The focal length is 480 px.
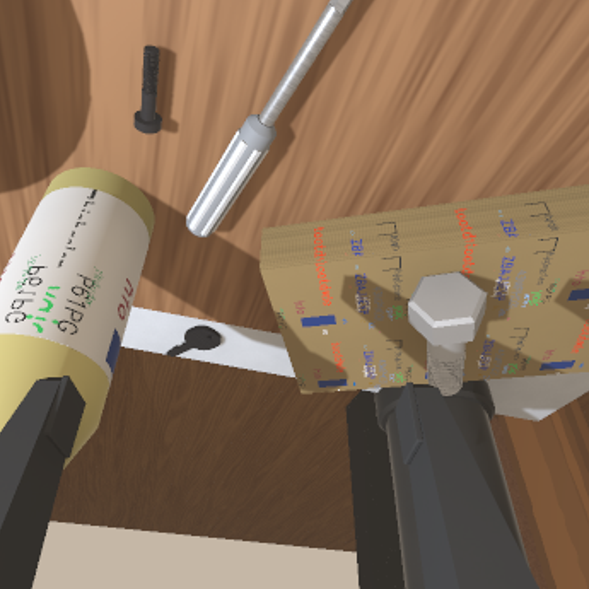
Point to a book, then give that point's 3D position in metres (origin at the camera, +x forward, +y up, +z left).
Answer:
(507,244), at (0.225, 0.023, -0.098)

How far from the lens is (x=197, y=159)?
22.3cm

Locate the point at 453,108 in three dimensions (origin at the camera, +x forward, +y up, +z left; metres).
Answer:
(0.205, 0.078, -0.066)

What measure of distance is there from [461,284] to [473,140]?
0.212ft

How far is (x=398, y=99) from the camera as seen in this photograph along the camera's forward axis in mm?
202

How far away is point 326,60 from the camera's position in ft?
0.621

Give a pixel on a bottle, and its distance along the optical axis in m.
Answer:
[46,320], 0.170 m

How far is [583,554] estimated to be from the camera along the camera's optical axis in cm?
109.6

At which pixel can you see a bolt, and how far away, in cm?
(149, 94), 19.0 cm

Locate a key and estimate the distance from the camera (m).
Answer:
[197, 340], 0.330 m

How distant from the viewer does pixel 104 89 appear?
0.647ft

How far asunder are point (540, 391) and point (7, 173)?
1.291 feet

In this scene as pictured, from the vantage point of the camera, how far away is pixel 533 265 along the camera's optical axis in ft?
0.771

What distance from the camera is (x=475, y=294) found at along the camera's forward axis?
0.225 m

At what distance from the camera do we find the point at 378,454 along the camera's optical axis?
1.915 metres

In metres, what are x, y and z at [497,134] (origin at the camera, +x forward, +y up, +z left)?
(0.214, 0.070, -0.089)

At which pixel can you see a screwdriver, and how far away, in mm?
[260,125], 197 mm
